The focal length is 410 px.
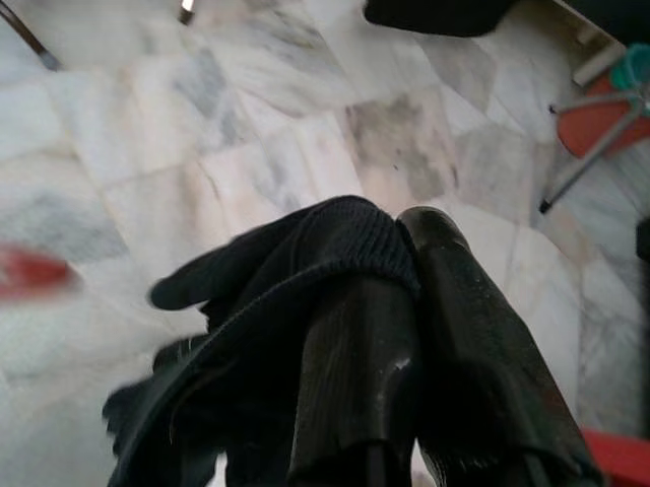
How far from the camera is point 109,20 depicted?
0.891m

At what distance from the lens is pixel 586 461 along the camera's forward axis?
0.205 ft

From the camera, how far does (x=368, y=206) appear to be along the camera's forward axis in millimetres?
85

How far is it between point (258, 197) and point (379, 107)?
1.420 feet

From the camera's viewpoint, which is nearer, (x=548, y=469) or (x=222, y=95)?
(x=548, y=469)

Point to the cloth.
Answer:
(296, 264)

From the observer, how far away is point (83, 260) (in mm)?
729

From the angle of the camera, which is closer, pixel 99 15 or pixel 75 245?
pixel 75 245

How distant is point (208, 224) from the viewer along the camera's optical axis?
82.8 cm

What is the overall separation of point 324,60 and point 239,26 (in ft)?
0.737

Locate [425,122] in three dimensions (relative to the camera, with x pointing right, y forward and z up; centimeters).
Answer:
(26.8, 112.3, 32.2)

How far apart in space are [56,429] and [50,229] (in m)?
0.332

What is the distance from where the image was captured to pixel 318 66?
3.454ft

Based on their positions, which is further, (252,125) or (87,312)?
(252,125)

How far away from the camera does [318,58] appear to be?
106.2 centimetres

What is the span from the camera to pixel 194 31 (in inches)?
37.59

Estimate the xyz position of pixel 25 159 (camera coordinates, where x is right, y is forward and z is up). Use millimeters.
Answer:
(-555, 757, 149)

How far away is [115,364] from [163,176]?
1.199ft
